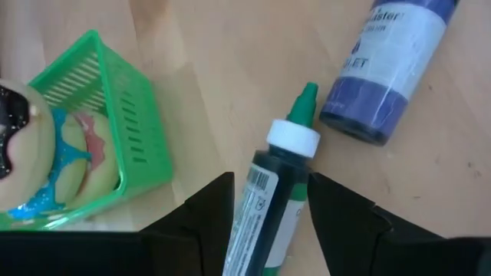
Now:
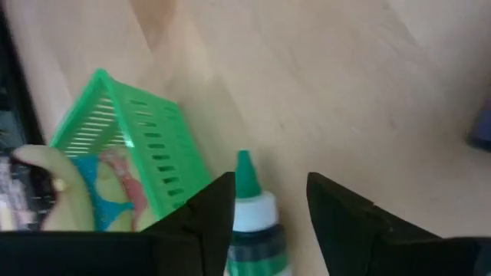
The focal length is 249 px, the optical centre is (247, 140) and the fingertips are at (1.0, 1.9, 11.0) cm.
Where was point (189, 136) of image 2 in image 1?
[156, 111]
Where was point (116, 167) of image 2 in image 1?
[82, 122]
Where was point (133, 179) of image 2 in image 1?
[96, 135]
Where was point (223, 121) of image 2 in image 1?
[187, 101]
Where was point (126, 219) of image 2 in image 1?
[82, 167]
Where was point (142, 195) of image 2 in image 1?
[102, 151]
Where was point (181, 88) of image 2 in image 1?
[156, 69]
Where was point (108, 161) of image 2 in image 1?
[76, 116]
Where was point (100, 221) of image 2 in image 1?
[57, 158]
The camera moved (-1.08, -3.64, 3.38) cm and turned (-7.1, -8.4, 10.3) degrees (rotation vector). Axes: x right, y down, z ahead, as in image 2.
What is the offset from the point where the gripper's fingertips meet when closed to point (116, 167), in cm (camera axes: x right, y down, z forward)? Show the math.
Same point in image 1: (82, 122)
Lens distortion: small
Without the rotation = (82, 122) rotated by (7.1, 8.4, -10.3) degrees = (126, 118)
Parallax in y = 118 − 167 = -49 px
Pixels from centre = 118 − 140 = -22 px
Depth = (focal length × move down − pixels from centre × move ahead) ÷ parallax = (249 × (-3.64) − (-22) × 3.38) ÷ (-49) = (-906.36 − (-74.36)) ÷ (-49) = -832 ÷ (-49) = 17.0 cm
Right of the camera = (x − centre x) × depth ÷ focal length = (116 − 247) × 17.0 ÷ 249 = -8.9 cm
Down from the camera = (y − centre y) × depth ÷ focal length = (167 − 140) × 17.0 ÷ 249 = 1.8 cm
From the fingertips = (right, down, depth) − fingertips = (-8.9, 1.8, 17.0) − (1.0, 1.9, 11.0) = (-9.9, -0.1, 6.0) cm
If I closed now, would that point be between the fingertips? no
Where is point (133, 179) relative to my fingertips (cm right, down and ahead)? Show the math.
Same point in image 1: (96, 135)
Lens distortion: small
Without the rotation = (96, 135) rotated by (7.1, 8.4, -10.3) degrees = (140, 128)
Parallax in y = 128 − 179 = -51 px
Pixels from centre = 128 − 140 = -12 px
Depth = (focal length × move down − pixels from centre × move ahead) ÷ parallax = (249 × (-3.64) − (-12) × 3.38) ÷ (-51) = (-906.36 − (-40.56)) ÷ (-51) = -865.8 ÷ (-51) = 17.0 cm
Right of the camera = (x − centre x) × depth ÷ focal length = (133 − 247) × 17.0 ÷ 249 = -7.8 cm
Down from the camera = (y − centre y) × depth ÷ focal length = (179 − 140) × 17.0 ÷ 249 = 2.7 cm
From the fingertips = (right, down, depth) − fingertips = (-7.8, 2.7, 17.0) − (1.0, 1.9, 11.0) = (-8.8, 0.8, 6.0) cm
If I closed now, would that point be between the fingertips? no
